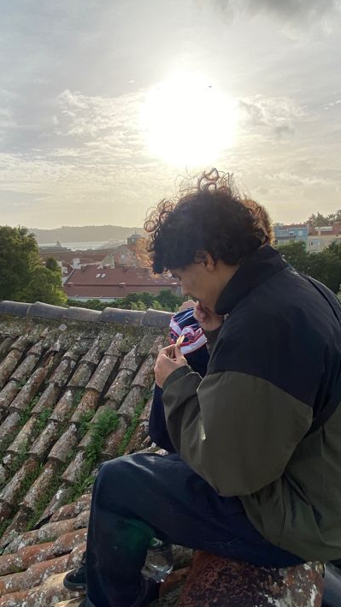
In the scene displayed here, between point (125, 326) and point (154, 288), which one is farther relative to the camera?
point (154, 288)

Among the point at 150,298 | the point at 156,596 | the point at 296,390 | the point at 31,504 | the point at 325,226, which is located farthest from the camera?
the point at 325,226

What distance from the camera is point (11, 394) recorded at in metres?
4.02

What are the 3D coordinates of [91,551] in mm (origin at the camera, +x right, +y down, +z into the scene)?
(-316, 987, 1794)

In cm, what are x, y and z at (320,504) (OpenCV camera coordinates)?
(49, 66, 149)

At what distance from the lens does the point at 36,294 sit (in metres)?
27.9

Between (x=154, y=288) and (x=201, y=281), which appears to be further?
(x=154, y=288)

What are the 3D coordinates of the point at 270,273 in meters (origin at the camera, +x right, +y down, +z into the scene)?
(0.34, -0.10, 1.60)

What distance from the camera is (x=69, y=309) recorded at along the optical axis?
4.84 metres

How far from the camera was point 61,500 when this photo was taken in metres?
3.10

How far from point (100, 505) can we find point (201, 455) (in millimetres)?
607

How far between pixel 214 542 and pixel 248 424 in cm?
63

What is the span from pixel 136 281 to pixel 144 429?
41.6 meters

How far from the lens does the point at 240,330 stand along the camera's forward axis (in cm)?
135

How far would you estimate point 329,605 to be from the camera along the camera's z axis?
1691mm

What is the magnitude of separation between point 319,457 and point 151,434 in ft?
2.71

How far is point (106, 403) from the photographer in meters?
3.78

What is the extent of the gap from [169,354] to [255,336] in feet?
2.41

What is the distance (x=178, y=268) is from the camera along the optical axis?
6.12ft

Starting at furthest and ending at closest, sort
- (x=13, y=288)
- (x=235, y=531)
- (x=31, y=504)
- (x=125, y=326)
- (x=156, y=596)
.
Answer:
1. (x=13, y=288)
2. (x=125, y=326)
3. (x=31, y=504)
4. (x=156, y=596)
5. (x=235, y=531)

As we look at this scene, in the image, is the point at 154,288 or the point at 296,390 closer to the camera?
the point at 296,390

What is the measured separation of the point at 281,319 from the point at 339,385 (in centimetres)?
30

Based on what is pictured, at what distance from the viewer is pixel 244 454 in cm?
130
